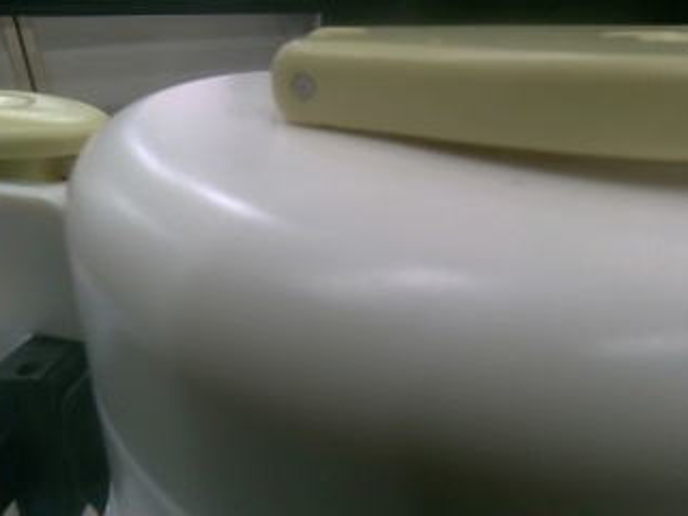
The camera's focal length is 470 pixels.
**Question:** How far from pixel [237, 37] is pixel [665, 306]? Measure in m. No need to be exact.
**Answer:** 1.6 m.

**Question:** pixel [665, 306] or pixel [149, 41] nearer to camera
**Answer:** Pixel [665, 306].

**Question:** In this photo, does pixel [379, 392] lie less than 0.03 m from the point the shot was taken from?
**Answer:** No.

**Question:** Check if pixel [237, 37] is closer to camera than pixel [115, 41].
**Answer:** No.

**Question:** From this vantage point, how far off is pixel [226, 65]? Measure in m. No need to be exact.
**Answer:** 1.4 m.

**Question:** how far apart pixel [405, 375] and pixel [115, 41]
Measure in m. No need to be exact.
**Answer:** 1.5 m.

**Question:** For this image, is pixel [405, 375] less than 0.067 m away from the camera?
**Answer:** Yes.

